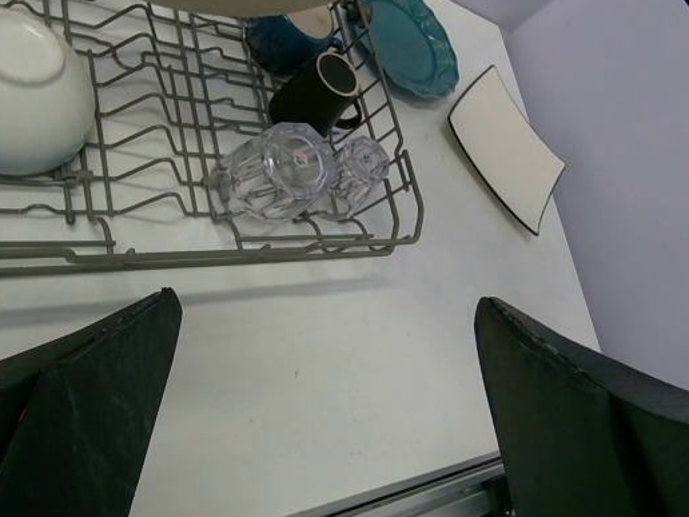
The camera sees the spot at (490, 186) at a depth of 73.5 centimetres.
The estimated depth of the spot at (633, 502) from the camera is 6.9 centimetres.
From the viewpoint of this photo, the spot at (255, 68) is 54.8 centimetres away.
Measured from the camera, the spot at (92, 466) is 10.2 centimetres away.
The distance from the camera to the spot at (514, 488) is 11.8 centimetres.
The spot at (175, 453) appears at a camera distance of 38.4 centimetres.
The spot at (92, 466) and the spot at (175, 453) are 30.8 centimetres apart.
